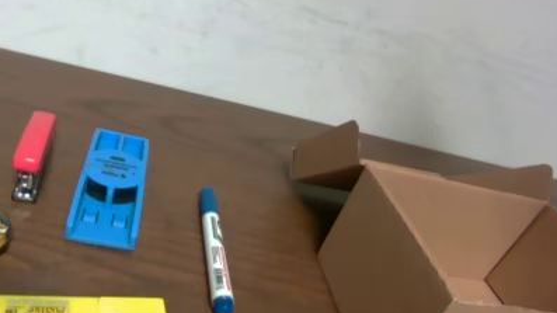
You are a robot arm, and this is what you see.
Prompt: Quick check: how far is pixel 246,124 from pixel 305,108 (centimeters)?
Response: 11.0 cm

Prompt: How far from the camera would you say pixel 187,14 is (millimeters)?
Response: 560 mm

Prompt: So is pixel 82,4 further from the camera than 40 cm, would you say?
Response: yep

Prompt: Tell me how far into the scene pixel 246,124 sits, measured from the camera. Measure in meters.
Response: 0.591 m

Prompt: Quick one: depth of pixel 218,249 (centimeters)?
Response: 34.5 cm

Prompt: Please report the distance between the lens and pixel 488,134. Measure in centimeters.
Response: 75.1 cm

